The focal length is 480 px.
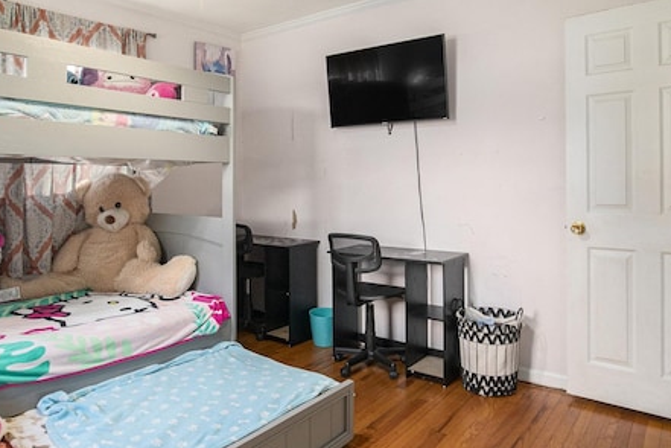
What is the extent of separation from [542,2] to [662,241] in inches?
58.1

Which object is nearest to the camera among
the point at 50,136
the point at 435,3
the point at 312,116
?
the point at 50,136

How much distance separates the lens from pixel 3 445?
66.3 inches

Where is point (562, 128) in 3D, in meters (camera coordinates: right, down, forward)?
(1.29, -0.55, 2.78)

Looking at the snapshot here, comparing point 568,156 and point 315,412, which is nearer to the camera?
point 315,412

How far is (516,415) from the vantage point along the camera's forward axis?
2.57 m

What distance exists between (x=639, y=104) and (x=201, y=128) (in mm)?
2257

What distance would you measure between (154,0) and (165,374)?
2.57m

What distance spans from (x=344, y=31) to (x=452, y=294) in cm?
208

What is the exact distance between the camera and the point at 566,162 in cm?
271

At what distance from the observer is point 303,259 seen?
3.71 metres

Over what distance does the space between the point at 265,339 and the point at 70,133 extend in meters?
2.21

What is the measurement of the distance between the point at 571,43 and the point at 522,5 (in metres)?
0.43

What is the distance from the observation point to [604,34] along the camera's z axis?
2518 millimetres

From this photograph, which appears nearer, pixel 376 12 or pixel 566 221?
pixel 566 221

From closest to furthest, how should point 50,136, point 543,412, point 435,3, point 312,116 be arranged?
point 50,136
point 543,412
point 435,3
point 312,116

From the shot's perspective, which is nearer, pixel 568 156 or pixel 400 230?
pixel 568 156

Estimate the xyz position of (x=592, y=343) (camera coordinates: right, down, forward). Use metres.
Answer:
(1.36, 0.63, 2.68)

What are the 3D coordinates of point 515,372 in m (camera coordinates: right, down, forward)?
(1.00, 0.82, 2.82)

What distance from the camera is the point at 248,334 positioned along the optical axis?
3.85 m

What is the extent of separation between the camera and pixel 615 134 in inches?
100.0

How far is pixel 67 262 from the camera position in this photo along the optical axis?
308 centimetres

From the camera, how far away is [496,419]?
99.2 inches
